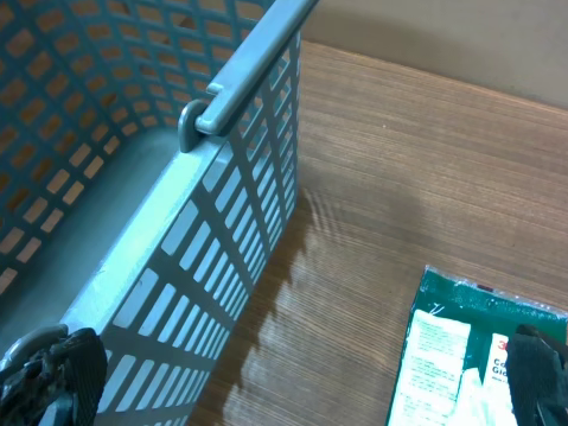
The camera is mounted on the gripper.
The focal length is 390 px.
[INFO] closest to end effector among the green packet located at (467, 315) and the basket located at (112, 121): green packet
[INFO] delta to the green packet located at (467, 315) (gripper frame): 15.1 cm to the right; 17.3 cm down; 21.2 cm forward
